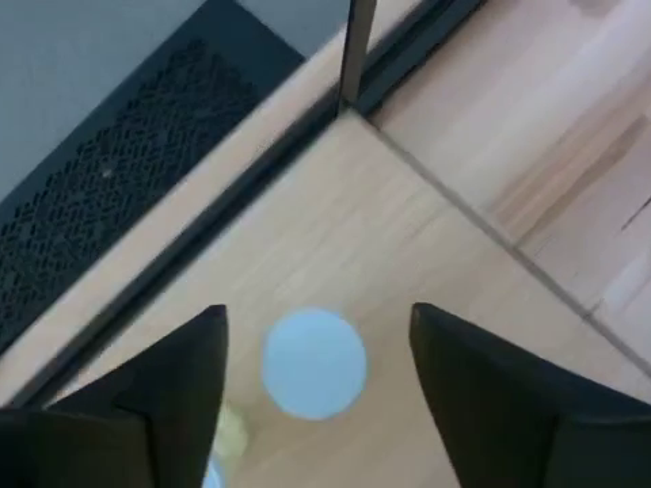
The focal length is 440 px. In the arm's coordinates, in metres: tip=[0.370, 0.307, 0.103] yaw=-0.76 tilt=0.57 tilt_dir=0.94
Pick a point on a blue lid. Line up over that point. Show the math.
Blue lid: at (313, 361)
Spot straight below the gripper: (318, 324)
Offset right in the image ≈ -0.002 m
Offset up in the image ≈ -0.008 m
Image right, in the arm's axes = (cos(yaw), sin(yaw)) = (cos(-0.76), sin(-0.76)) = (0.725, -0.689)
Image up, in the arm's axes = (-sin(yaw), cos(yaw)) = (0.689, 0.725)
Move = offset right × image right + offset up × image up = -0.002 × (0.725, -0.689) + (-0.008) × (0.689, 0.725) = (-0.007, -0.004) m
Goal = tip + move = (0.370, 0.307) + (-0.007, -0.004) = (0.363, 0.303) m
Distance to move = √((-0.007)² + (-0.004)²) = 0.008 m
Lined up already (within 0.02 m)? 0.008 < 0.02, so yes
